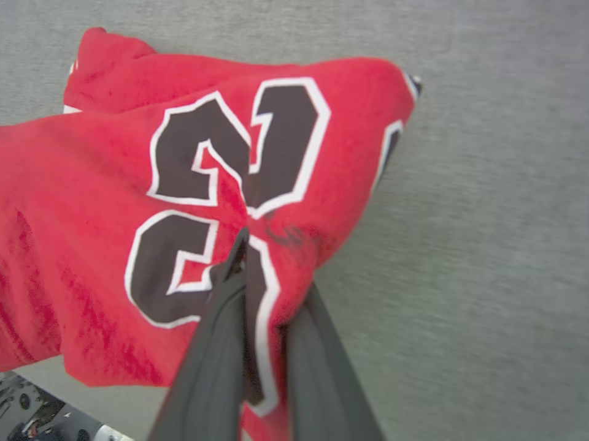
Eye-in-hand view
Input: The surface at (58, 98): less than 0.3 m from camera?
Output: yep
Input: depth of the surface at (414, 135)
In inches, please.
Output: Around 5.6 in.
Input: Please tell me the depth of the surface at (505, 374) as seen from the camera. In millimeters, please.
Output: 135 mm or so.
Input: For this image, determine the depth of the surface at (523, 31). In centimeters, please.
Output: About 13.9 cm.
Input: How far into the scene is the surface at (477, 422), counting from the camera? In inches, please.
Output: The depth is 5.4 in.
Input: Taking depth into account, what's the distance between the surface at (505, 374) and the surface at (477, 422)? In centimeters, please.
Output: About 2.5 cm apart.
